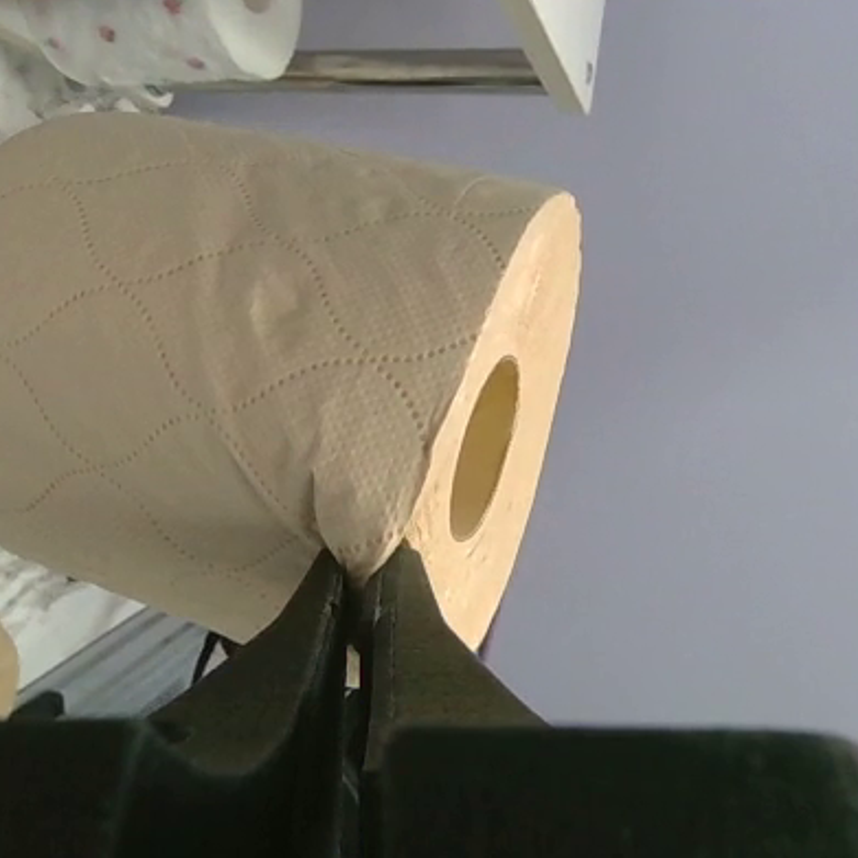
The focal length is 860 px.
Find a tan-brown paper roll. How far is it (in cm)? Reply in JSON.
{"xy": [231, 352], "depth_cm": 13.6}
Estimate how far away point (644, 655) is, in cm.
69.5
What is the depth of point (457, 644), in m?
0.096
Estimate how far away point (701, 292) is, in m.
0.603
